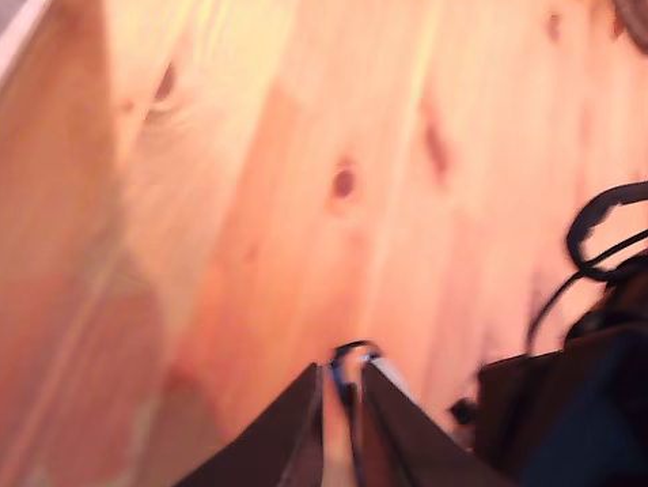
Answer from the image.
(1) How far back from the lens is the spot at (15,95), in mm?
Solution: It's 195mm away.
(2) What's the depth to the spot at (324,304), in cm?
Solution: It's 27.5cm away.
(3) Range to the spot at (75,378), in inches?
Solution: It's 7.6in away.
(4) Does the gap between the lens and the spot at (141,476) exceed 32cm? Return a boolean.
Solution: false
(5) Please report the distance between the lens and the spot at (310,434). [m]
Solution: Roughly 0.103m from the viewpoint.
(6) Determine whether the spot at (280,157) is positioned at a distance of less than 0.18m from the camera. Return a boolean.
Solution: false
